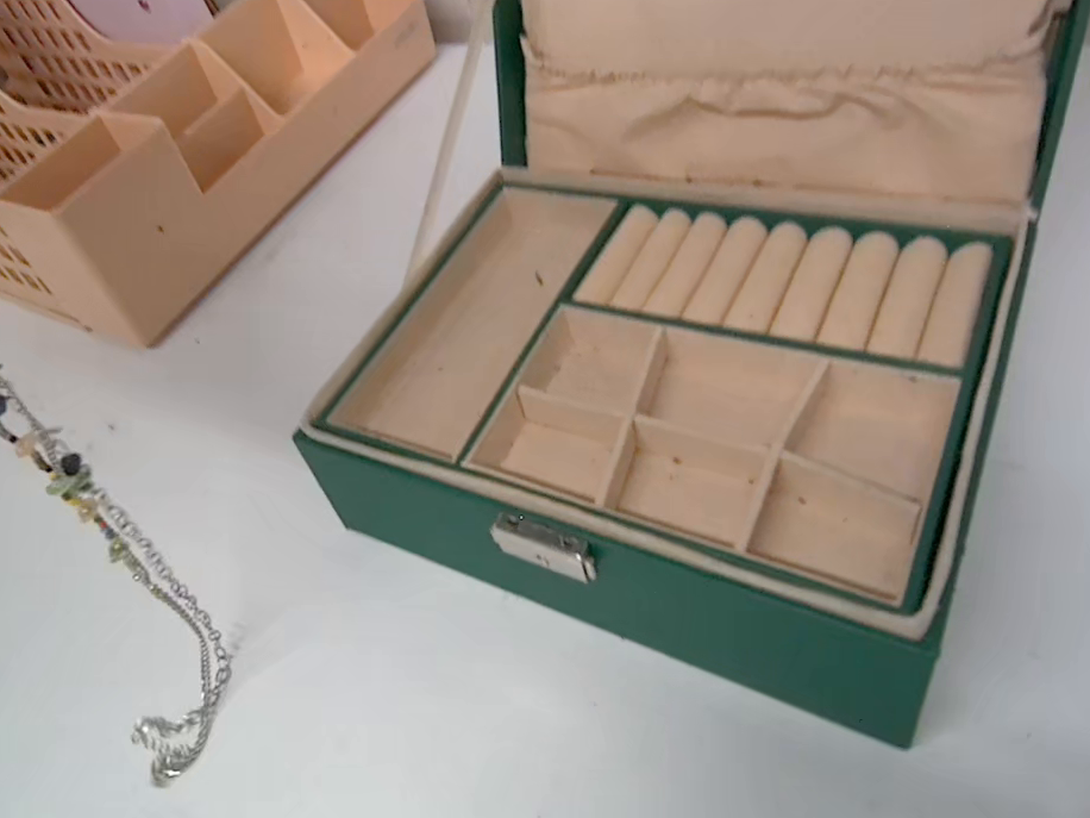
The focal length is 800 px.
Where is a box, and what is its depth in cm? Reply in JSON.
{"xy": [661, 406], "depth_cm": 29.8}
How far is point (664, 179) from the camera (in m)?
0.368
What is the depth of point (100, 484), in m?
0.414
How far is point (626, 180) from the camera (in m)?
0.361
